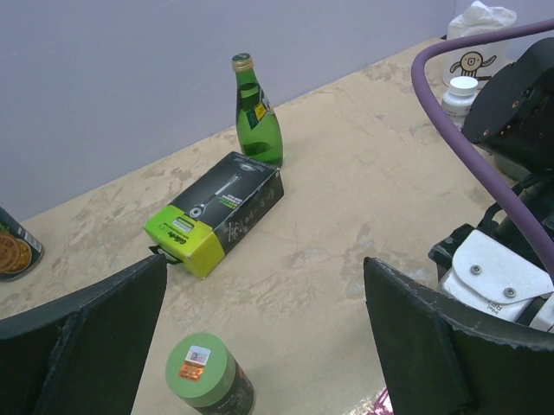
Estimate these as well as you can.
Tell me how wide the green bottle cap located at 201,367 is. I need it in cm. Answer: 5.3 cm.
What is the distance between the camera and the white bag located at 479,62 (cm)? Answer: 60.5 cm.
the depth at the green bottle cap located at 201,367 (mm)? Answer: 254 mm.
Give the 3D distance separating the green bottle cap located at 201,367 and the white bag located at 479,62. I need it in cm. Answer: 67.0 cm.
